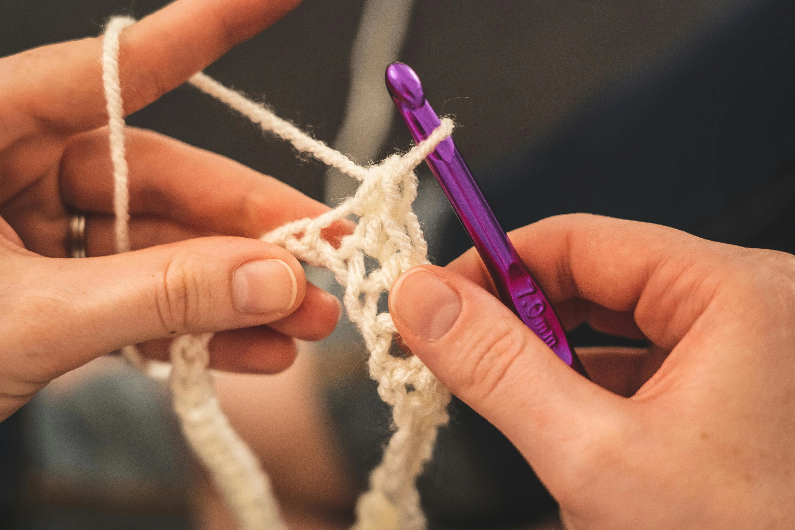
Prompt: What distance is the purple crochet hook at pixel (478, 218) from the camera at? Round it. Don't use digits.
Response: twelve centimetres

